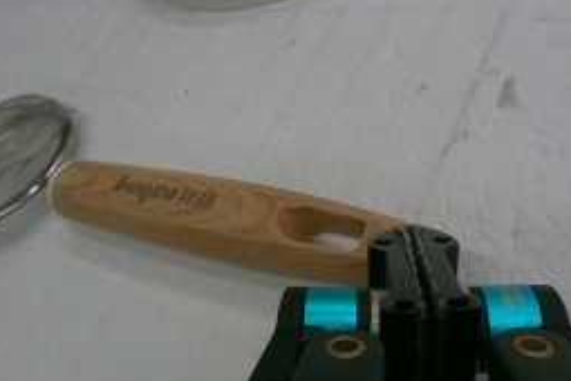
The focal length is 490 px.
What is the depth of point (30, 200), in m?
0.183
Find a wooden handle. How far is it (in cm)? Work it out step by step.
Pixel: (245, 222)
Opposite edges: (217, 258), (232, 181)
Apparent size = √((232 − 217)² + (258 − 181)²) = 78 px
True size ≈ 2.1 cm
Distance = focal length × true size / apparent size = 490 × 2.1 / 78 = 13.2 cm
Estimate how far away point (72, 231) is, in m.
0.165
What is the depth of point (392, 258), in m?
0.086
